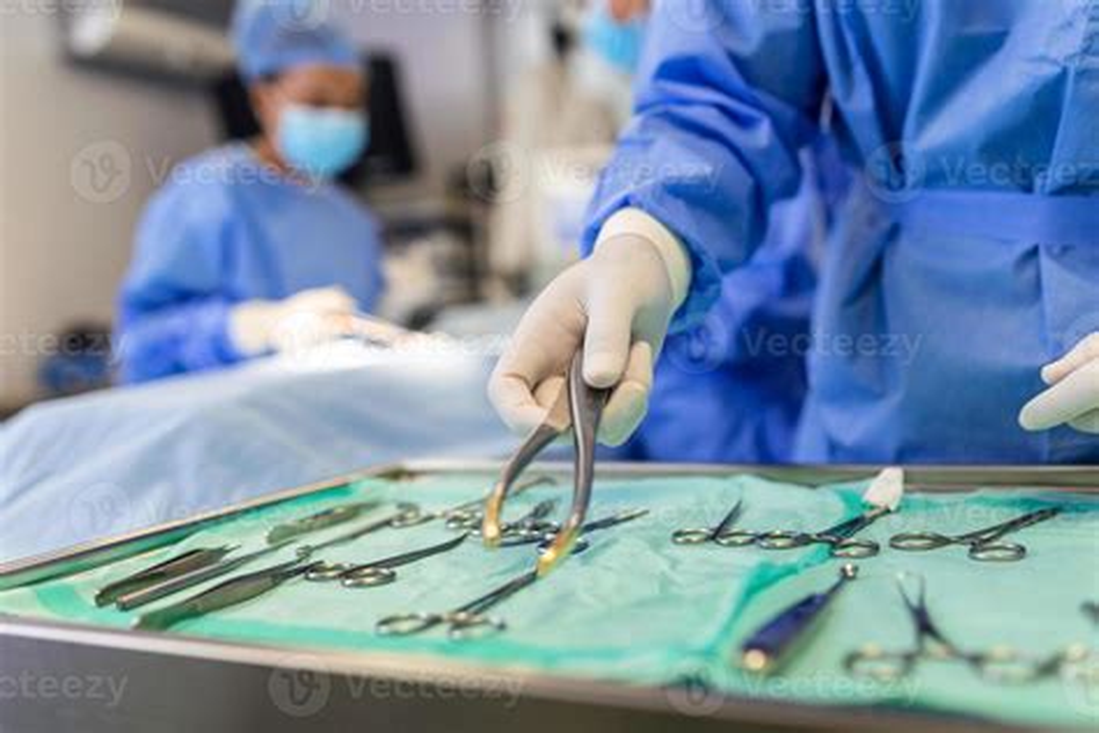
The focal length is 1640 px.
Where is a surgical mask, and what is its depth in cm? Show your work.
Location: (323, 140)
Edge pixels: (279, 138), (367, 140)
Apparent size = √((367 − 279)² + (140 − 138)²) = 88 px
True size ≈ 13.5 cm
Depth = focal length × true size ÷ apparent size = 1640 × 13.5 ÷ 88 = 251.6 cm
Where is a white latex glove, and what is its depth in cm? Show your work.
Location: (597, 321)
Edge pixels: (518, 430), (671, 235)
Apparent size = √((671 − 518)² + (430 − 235)²) = 248 px
True size ≈ 16.2 cm
Depth = focal length × true size ÷ apparent size = 1640 × 16.2 ÷ 248 = 107.1 cm
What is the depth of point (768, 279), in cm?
143.4
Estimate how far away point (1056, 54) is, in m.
1.075
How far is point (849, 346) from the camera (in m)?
1.242
